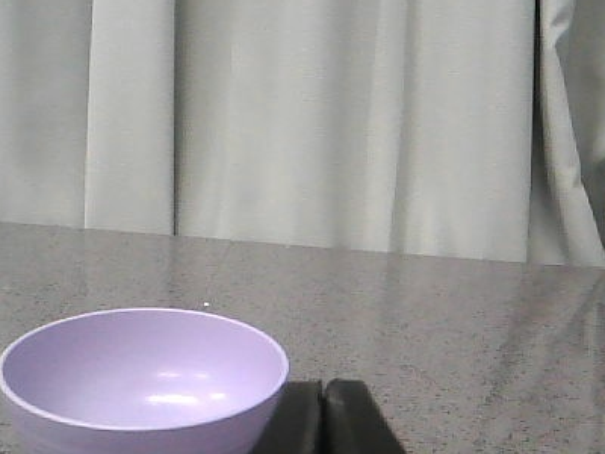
**Question:** The lavender bowl is on the left or the right of the end effector?
**Answer:** left

**Question:** Quick check: fingertips to the lavender bowl, along the approach axis, how far (centimeters)? Number only.
**Answer:** 24.3

